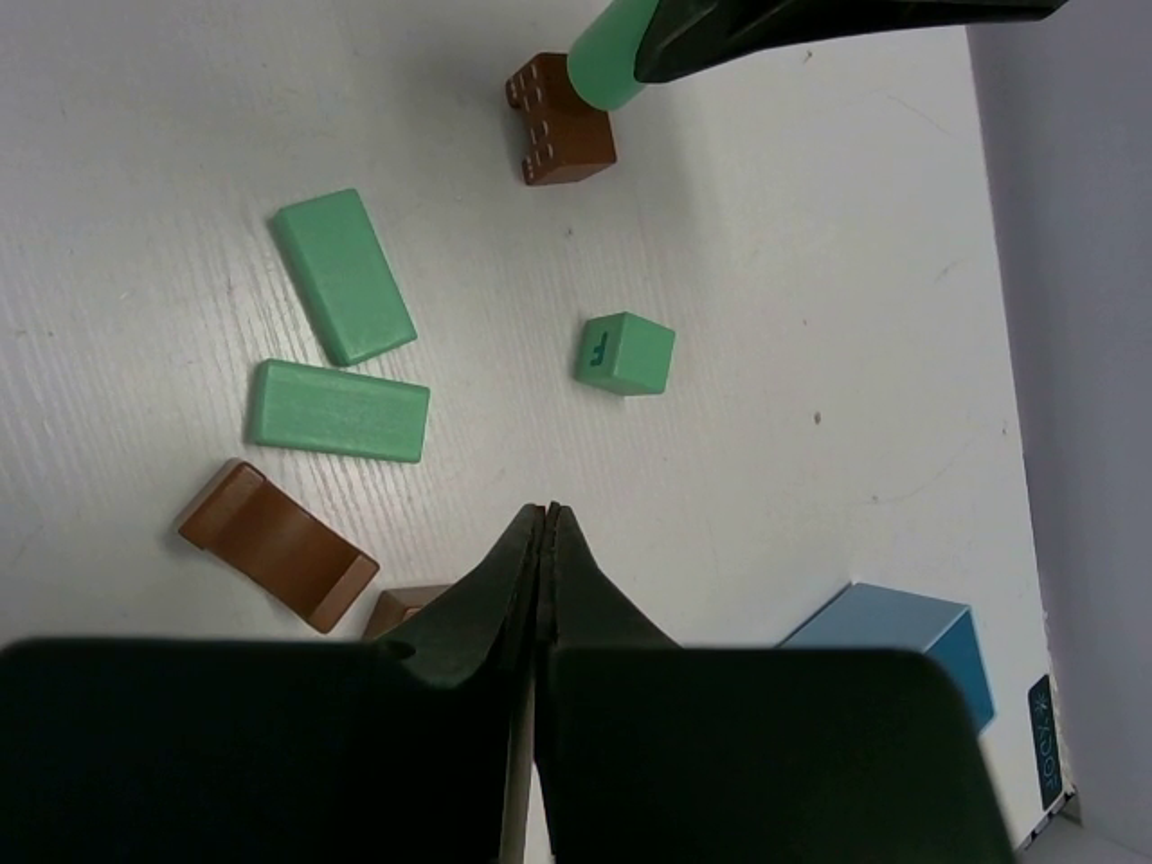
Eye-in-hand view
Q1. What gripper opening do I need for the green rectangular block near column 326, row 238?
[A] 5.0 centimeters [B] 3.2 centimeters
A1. [B] 3.2 centimeters

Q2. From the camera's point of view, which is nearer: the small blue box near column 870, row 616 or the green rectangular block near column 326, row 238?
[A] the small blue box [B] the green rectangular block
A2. [B] the green rectangular block

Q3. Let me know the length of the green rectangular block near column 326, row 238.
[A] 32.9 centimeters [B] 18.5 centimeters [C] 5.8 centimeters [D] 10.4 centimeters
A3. [C] 5.8 centimeters

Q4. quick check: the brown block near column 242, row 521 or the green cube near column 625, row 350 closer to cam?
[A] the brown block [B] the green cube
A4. [A] the brown block

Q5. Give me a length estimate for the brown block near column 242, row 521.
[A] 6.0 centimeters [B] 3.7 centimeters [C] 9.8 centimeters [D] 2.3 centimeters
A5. [A] 6.0 centimeters

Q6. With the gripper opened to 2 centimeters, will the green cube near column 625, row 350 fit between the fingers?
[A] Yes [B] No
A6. [B] No

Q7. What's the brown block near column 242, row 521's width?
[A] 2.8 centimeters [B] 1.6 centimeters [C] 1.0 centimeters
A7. [A] 2.8 centimeters

